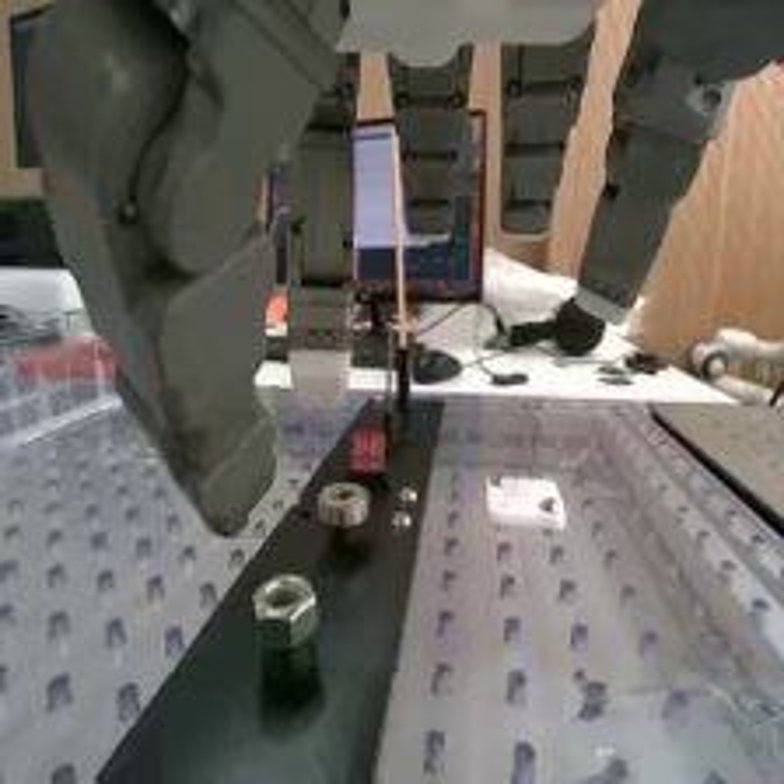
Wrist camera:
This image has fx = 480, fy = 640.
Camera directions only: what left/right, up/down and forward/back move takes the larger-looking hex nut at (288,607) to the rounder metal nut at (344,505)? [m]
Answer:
right 0.011 m; up 0.013 m; forward 0.061 m
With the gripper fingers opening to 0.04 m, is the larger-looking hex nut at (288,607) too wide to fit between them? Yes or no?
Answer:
no
